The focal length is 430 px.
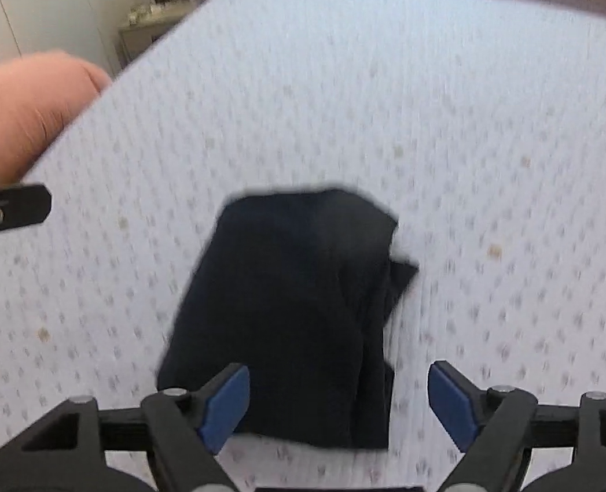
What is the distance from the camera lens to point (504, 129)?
0.74m

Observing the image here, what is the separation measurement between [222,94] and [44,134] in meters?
0.55

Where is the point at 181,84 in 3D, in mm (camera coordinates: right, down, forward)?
(-301, -395, 972)

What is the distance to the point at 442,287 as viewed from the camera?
1.712 feet

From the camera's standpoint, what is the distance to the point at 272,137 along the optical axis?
2.508 ft

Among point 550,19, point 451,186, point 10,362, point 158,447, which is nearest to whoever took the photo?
point 158,447

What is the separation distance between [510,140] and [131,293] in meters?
0.69

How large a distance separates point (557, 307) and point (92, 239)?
69.2cm

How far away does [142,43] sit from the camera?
1808 millimetres

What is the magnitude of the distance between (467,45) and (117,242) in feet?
3.20

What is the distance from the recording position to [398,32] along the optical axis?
1.08 metres

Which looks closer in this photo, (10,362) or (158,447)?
(158,447)

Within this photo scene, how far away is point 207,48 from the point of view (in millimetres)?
1108

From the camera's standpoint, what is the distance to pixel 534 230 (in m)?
0.57

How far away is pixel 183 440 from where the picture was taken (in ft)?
0.24

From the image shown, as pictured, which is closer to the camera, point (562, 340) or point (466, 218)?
point (562, 340)

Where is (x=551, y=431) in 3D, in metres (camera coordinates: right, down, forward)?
(0.051, 0.039, 0.073)

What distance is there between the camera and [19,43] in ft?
4.19

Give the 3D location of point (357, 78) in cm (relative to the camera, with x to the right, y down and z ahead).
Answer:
(11.6, -37.2, 89.8)

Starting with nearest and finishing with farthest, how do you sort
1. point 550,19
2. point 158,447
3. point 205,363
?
point 158,447
point 205,363
point 550,19

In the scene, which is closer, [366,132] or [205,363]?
[205,363]

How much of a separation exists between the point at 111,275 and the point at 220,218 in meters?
0.19

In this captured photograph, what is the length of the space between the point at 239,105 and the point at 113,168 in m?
0.29
